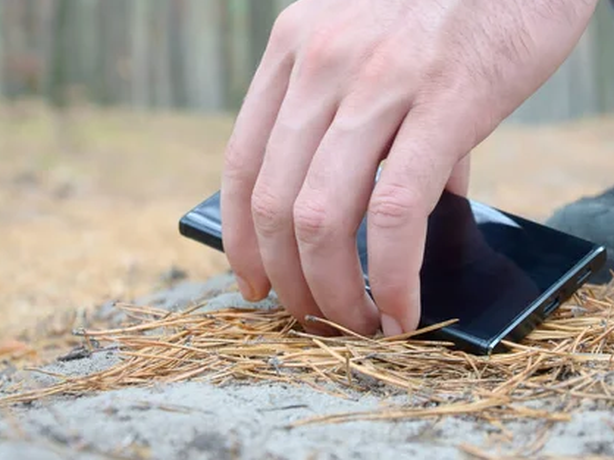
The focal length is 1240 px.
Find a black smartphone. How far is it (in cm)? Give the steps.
Pixel: (470, 268)
Edge pixels: (179, 227), (579, 285)
Span in pixels = √((579 - 179)² + (285 - 227)²) = 404 px
Actual span ≈ 14.0 cm
Depth = focal length · actual span / span in pixels = 1240 · 14.0 / 404 = 43.0 cm
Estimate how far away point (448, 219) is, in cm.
45.7
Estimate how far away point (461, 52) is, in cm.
38.1
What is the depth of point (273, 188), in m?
0.383
